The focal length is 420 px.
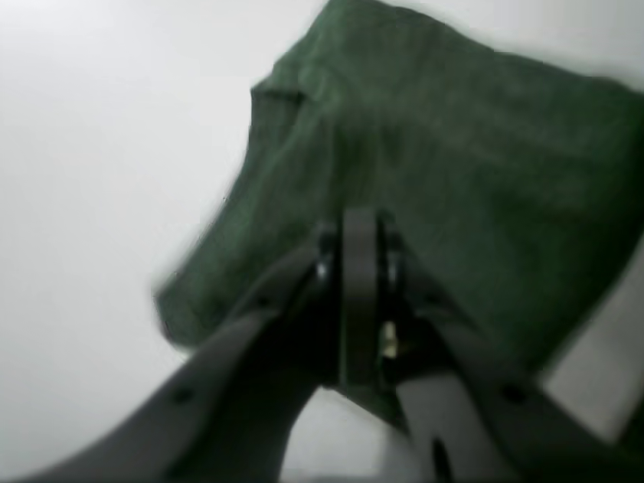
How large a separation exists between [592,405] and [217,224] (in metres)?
0.22

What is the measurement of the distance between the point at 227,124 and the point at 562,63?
7.12 inches

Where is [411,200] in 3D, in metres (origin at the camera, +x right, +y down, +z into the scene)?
(0.048, -0.022, 0.220)

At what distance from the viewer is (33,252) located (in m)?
0.26

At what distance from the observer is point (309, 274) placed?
0.09m

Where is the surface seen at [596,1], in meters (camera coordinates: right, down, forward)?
(0.144, -0.126, 0.211)

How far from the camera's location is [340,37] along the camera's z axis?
227 millimetres

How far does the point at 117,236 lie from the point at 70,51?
0.11 meters

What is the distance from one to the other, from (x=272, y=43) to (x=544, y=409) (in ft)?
0.74

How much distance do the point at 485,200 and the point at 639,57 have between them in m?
0.11

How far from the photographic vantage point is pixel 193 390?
0.06 meters

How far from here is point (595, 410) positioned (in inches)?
7.71

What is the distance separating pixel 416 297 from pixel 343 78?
6.75 inches

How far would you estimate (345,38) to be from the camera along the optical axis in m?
0.23

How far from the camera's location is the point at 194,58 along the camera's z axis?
0.24m

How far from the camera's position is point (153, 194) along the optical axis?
0.24 meters

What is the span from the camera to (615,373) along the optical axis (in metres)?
0.19

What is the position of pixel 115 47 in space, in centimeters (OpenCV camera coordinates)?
(-11.6, -11.0, 25.0)
